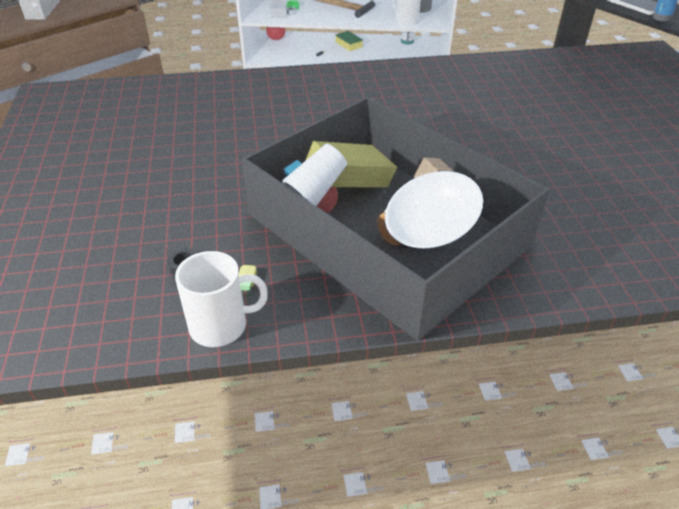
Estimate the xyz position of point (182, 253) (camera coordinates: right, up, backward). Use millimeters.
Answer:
(-256, 2, -1006)

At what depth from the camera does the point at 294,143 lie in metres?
1.09

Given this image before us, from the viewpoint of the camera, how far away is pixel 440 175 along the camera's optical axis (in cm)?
99.6

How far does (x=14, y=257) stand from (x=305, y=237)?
48.8 cm

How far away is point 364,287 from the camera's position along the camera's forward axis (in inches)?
36.71

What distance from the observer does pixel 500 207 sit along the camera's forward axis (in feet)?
3.46

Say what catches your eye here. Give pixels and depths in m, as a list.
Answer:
- mug (217,308): 0.835 m
- box (360,165): 1.045 m
- bowl (434,209): 0.995 m
- cup (317,174): 0.956 m

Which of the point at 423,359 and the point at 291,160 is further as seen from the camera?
the point at 423,359

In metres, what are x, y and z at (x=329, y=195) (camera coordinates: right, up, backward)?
(-0.017, 0.101, -1.051)

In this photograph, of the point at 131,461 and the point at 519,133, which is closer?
the point at 519,133

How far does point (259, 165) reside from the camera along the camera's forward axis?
1.05 meters

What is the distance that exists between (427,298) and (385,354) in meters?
0.12

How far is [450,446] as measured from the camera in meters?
1.67

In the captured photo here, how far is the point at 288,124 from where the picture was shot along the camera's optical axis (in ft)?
4.35

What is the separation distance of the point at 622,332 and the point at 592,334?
0.10 metres

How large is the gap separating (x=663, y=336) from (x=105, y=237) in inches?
67.56

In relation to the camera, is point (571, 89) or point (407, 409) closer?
point (571, 89)

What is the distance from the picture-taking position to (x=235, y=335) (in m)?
0.89
